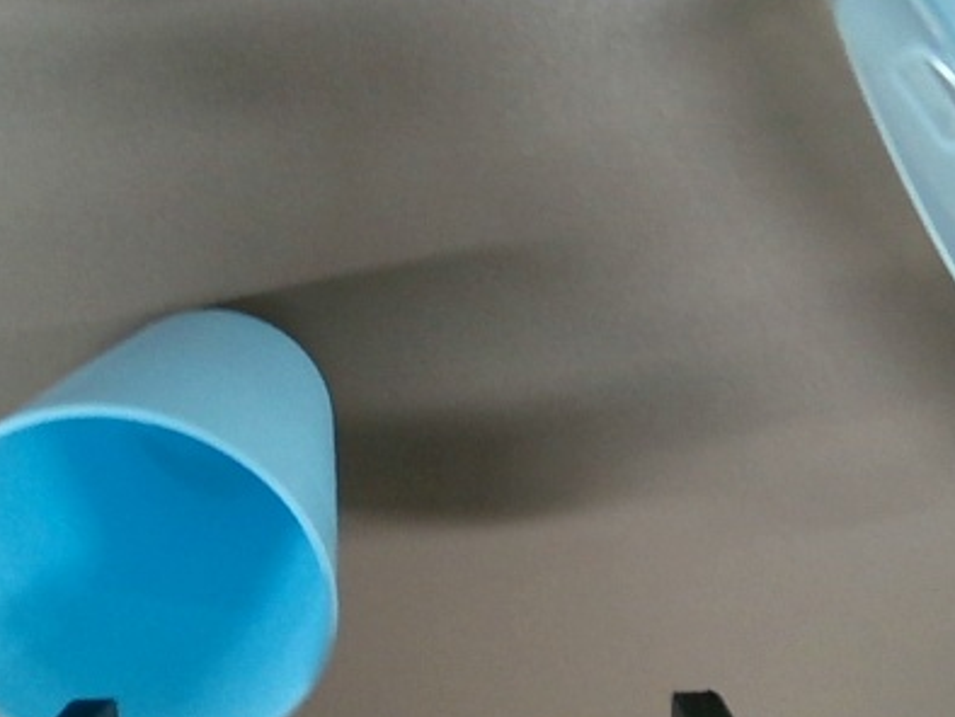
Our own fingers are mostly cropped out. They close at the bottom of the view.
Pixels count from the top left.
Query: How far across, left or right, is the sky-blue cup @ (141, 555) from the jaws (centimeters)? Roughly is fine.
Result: Left: 6 cm
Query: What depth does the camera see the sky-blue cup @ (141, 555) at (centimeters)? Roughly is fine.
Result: 22 cm
